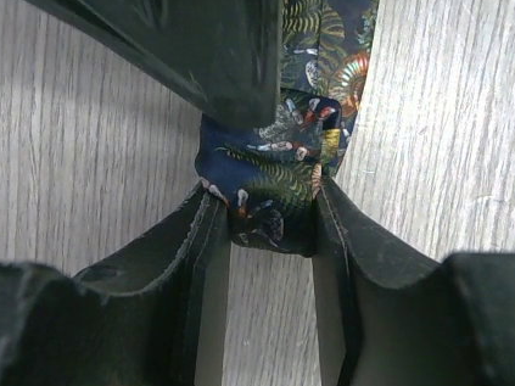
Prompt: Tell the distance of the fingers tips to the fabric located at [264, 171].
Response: Roughly 2.8 cm.

